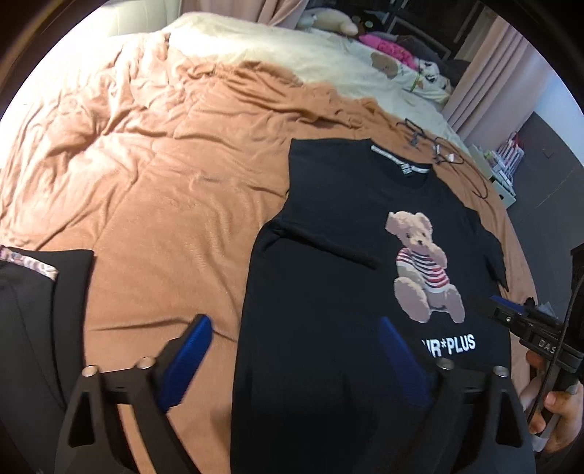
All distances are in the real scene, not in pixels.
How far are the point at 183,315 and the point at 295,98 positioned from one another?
0.50 metres

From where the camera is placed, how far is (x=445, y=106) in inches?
39.69

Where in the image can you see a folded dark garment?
[37, 310]

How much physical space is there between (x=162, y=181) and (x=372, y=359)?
0.37m

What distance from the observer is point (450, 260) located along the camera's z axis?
35.8cm

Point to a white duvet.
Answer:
[329, 55]

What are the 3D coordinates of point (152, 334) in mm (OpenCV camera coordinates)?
(-144, 83, 185)

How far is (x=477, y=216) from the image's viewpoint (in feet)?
1.55

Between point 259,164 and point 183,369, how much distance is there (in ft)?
1.07

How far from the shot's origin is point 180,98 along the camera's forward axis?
1.199ft

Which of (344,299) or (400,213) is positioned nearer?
(344,299)

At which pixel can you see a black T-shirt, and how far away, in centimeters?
[329,292], 25.8 centimeters

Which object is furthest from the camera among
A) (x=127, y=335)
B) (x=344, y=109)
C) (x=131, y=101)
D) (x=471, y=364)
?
(x=344, y=109)

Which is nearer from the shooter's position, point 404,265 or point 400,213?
point 404,265

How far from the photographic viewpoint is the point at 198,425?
0.15 meters

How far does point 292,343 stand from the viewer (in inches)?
8.51

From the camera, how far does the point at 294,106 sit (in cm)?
39.9

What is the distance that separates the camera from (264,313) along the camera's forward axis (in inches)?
8.89

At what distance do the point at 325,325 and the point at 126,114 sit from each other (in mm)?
536

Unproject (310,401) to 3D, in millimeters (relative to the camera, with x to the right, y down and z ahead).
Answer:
(17, 148, 188)

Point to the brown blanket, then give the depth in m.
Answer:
[164,182], 0.282 m
